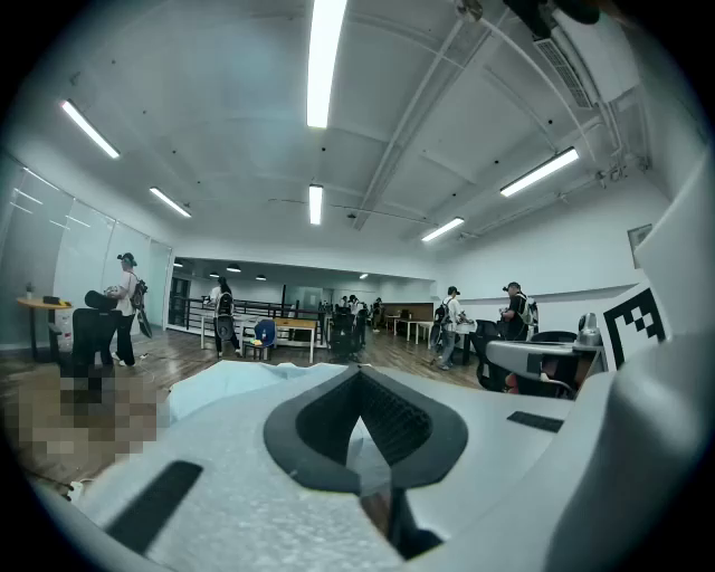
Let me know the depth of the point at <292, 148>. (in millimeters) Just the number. 2170
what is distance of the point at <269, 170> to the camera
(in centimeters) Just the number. 262.6
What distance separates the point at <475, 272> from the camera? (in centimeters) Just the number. 378.7
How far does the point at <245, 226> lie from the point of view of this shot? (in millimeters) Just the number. 3842
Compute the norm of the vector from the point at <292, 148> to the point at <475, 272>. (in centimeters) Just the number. 474.2
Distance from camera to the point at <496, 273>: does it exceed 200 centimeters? Yes
